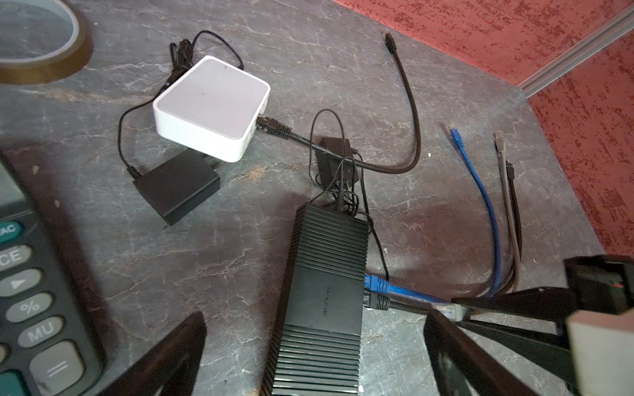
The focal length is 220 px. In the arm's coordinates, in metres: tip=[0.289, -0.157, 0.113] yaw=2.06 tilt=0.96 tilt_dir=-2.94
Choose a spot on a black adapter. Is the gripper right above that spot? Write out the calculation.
Black adapter: at (177, 187)
Where the gripper would land: (263, 317)
Offset right in the image ≈ -0.077 m
Offset up in the image ≈ 0.085 m
Image right, in the arm's axes = (cos(yaw), sin(yaw)) = (cos(2.06), sin(2.06)) = (-0.470, 0.883)
Image up, in the arm's axes = (-sin(yaw), cos(yaw)) = (-0.883, -0.470)
Move = offset right · image right + offset up · image up = -0.077 · (-0.470, 0.883) + 0.085 · (-0.883, -0.470) = (-0.039, -0.108) m
New position = tip + move = (0.289, -0.157) + (-0.039, -0.108) = (0.250, -0.265) m
Distance to move = √((-0.039)² + (-0.108)²) = 0.115 m
Lined up (within 0.02 m)? 0.115 ≥ 0.02, so no
